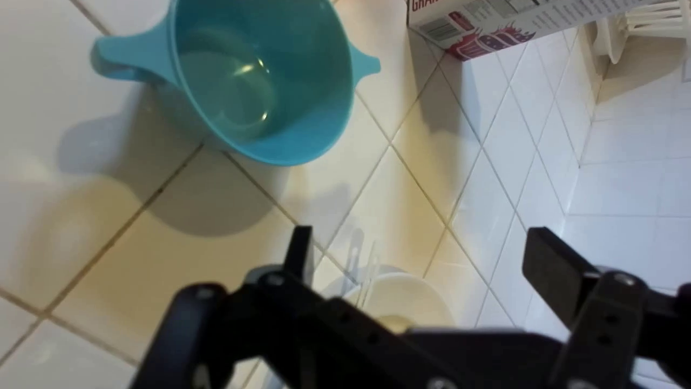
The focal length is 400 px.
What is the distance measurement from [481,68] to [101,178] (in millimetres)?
400

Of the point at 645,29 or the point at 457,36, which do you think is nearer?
the point at 457,36

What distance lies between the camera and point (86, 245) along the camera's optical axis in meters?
0.18

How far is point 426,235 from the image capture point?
0.37 meters

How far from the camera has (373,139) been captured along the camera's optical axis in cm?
32.2

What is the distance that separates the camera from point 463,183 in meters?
0.42

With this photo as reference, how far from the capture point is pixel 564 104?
0.64m

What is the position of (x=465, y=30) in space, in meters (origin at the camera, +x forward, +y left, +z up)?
(0.350, -0.105, 0.146)

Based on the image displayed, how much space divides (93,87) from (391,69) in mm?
227

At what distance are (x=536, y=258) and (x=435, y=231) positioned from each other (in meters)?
0.23

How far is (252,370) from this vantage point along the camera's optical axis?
24.0cm

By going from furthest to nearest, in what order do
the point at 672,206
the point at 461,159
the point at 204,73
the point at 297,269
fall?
1. the point at 672,206
2. the point at 461,159
3. the point at 204,73
4. the point at 297,269

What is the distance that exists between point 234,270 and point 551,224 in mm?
524

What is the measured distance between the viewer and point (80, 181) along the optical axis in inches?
7.13

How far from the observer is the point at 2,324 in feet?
0.53

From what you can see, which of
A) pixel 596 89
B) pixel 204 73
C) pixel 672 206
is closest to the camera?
pixel 204 73

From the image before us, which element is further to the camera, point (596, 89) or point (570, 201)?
point (596, 89)

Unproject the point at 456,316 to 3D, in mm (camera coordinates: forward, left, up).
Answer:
(406, -112, -124)

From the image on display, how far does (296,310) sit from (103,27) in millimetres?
176

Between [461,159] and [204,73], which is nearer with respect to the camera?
[204,73]

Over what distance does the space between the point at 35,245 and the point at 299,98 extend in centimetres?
14.6

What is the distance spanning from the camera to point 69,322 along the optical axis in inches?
6.99

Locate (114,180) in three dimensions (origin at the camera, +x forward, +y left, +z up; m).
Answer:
(0.191, 0.112, 0.007)
